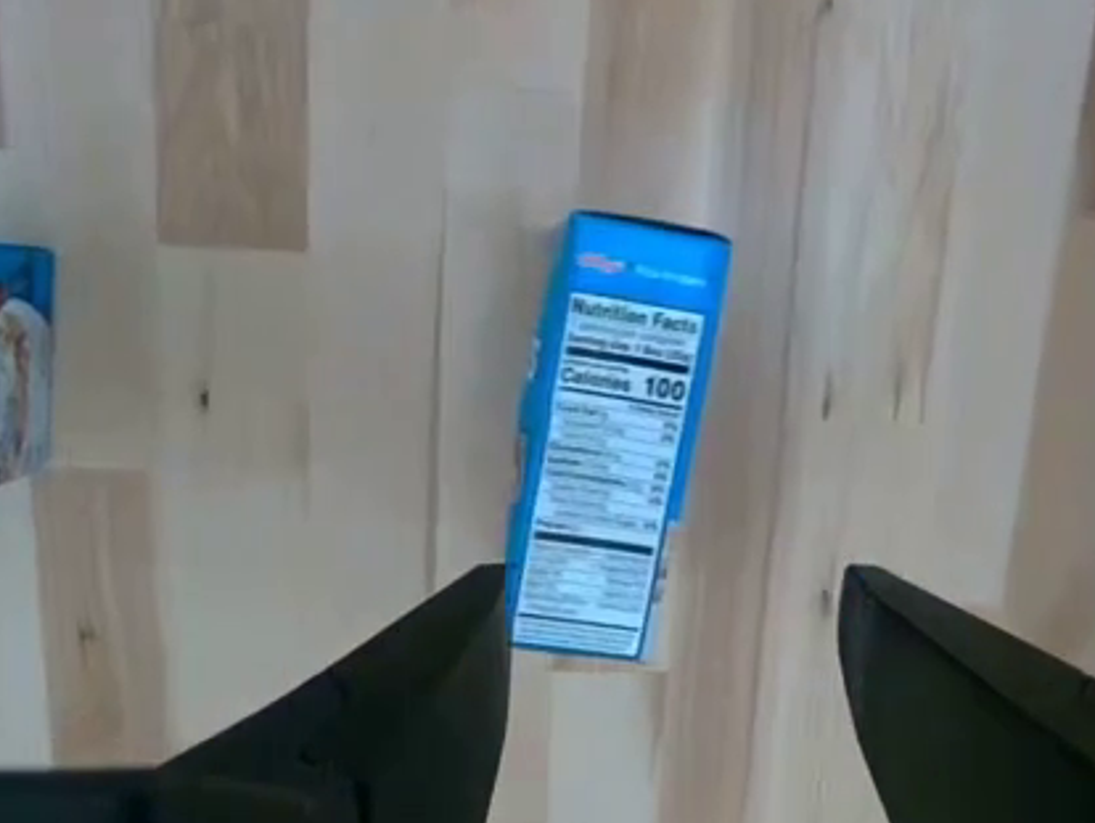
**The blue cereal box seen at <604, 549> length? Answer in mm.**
123 mm

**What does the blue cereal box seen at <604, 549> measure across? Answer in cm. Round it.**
5 cm

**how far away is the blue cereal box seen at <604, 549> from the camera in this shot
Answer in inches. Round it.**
10 in

